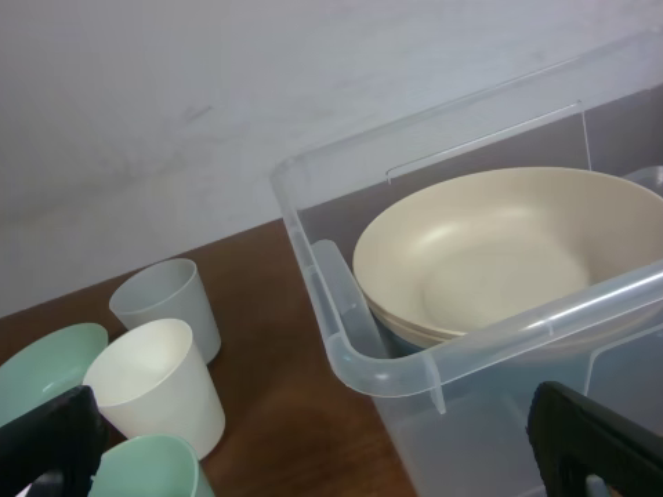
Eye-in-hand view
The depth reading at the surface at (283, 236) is 58.0 centimeters.
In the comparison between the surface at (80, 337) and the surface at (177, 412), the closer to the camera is the surface at (177, 412).
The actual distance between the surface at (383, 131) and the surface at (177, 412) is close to 26.7 centimeters.
